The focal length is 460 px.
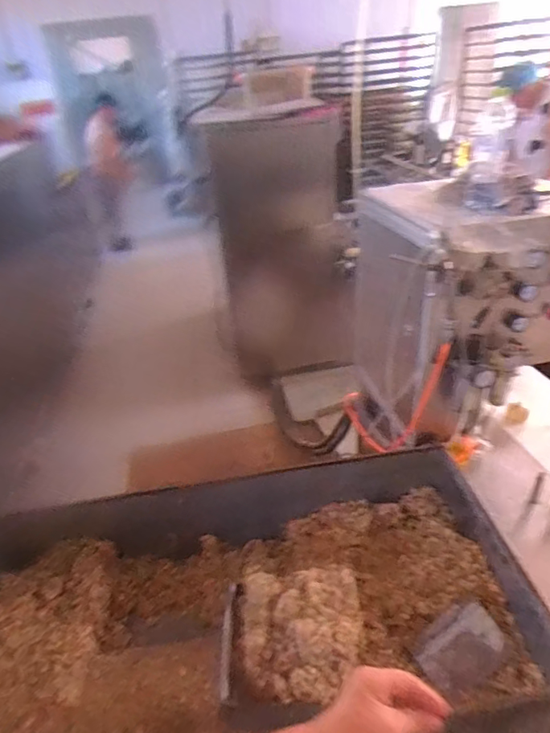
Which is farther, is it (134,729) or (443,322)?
(443,322)

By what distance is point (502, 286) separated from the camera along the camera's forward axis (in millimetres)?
1032

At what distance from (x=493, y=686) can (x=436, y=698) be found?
0.340 meters

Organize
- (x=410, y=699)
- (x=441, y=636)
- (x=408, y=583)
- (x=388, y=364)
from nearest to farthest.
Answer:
(x=410, y=699) → (x=441, y=636) → (x=408, y=583) → (x=388, y=364)

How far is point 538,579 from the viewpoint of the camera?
0.963 meters

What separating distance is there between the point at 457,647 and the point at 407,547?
193mm

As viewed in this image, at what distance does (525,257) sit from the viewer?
3.302ft

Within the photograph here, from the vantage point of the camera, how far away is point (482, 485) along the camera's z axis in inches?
45.62

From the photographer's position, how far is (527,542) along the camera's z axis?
1.021 m

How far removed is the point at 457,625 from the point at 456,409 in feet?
1.650

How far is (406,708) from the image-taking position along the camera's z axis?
443 millimetres

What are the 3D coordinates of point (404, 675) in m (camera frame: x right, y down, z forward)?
(0.126, 0.302, 0.452)

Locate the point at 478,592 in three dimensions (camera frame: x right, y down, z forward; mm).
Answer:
(342, 380, 777)

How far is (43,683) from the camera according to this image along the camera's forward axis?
71.3 cm

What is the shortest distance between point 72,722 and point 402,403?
34.55 inches

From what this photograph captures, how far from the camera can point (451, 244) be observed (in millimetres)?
912

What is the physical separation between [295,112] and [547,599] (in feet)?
7.453

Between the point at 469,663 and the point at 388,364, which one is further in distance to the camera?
the point at 388,364

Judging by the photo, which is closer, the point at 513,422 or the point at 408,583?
the point at 408,583

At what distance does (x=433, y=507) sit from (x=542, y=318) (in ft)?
1.749

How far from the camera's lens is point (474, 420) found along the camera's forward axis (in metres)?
1.263

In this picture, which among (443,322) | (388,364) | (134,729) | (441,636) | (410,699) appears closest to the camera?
(410,699)

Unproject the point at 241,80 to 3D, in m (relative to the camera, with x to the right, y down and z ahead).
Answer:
(-0.161, -1.380, 2.237)
